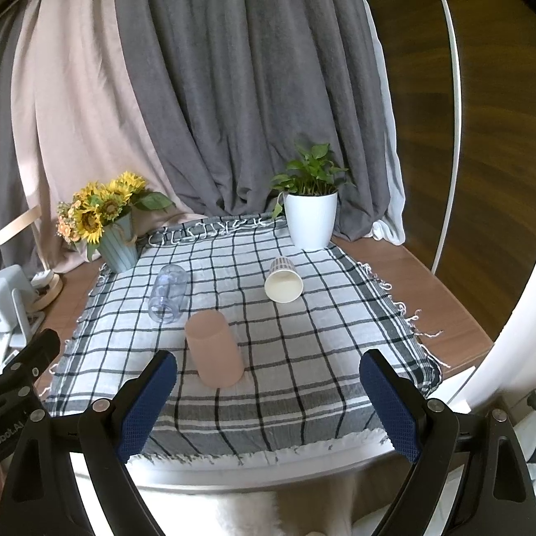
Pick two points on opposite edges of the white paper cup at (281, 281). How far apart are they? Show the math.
Physical span ~ 7.3 cm
Opposite edges: (264, 291), (297, 272)
Apparent span = sqrt((297 - 264)**2 + (291 - 272)**2) = 38 px
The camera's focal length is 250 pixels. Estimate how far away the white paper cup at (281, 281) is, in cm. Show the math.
Depth = focal length * physical span / apparent span = 250 * 7.3 / 38 = 48.0 cm
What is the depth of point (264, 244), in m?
0.71
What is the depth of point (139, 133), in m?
0.61
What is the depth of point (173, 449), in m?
0.35
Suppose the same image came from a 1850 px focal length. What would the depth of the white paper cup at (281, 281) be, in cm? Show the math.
Depth = focal length * physical span / apparent span = 1850 * 7.3 / 38 = 355.4 cm
